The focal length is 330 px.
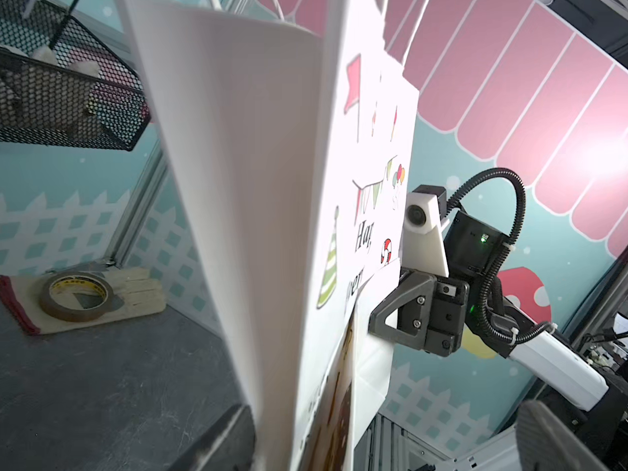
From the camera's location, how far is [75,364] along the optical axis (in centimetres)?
59.5

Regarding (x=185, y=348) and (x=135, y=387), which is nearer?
(x=135, y=387)

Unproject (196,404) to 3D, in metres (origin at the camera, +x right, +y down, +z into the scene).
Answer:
(-0.193, 0.273, 0.625)

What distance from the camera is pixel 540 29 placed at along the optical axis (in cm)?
59.4

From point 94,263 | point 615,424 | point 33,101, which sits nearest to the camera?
point 33,101

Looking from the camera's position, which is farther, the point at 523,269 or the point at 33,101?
the point at 523,269

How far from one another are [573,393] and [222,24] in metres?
0.546

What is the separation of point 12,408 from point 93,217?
0.366 meters

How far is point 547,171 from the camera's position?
62.9 cm

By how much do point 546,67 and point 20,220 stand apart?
0.985 meters

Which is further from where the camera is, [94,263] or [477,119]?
[94,263]

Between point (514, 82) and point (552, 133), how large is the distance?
5.10 inches

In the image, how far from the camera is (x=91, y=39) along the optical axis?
1.588 ft

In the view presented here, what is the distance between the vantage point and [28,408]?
51.0 centimetres

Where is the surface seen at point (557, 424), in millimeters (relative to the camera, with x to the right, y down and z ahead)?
(59, 43, 70)

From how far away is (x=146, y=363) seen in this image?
65.2 centimetres

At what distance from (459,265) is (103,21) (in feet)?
1.992

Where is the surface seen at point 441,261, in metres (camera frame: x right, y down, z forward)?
(0.123, 0.024, 0.303)

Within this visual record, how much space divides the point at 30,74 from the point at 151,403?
17.92 inches

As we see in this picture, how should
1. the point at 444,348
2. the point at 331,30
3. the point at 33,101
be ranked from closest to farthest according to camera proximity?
1. the point at 331,30
2. the point at 444,348
3. the point at 33,101

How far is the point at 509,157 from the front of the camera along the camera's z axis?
0.644 metres

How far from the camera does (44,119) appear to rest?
37.5cm

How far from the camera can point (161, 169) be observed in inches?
32.69
